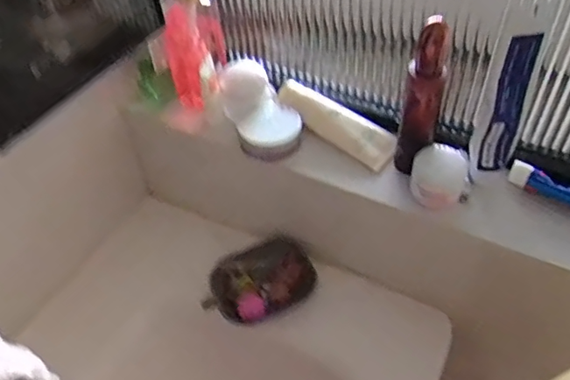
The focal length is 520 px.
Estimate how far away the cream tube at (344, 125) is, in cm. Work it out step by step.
Edges: (281, 86), (391, 158)
True size ≈ 16.1 cm
Apparent size = √((391 - 281)² + (158 - 86)²) = 131 px
Depth = focal length · true size / apparent size = 520 · 16.1 / 131 = 63.9 cm
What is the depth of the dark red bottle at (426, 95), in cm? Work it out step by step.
Edges: (435, 14), (410, 173)
True size ≈ 16.9 cm
Apparent size = √((435 - 410)² + (173 - 14)²) = 161 px
Depth = focal length · true size / apparent size = 520 · 16.9 / 161 = 54.6 cm
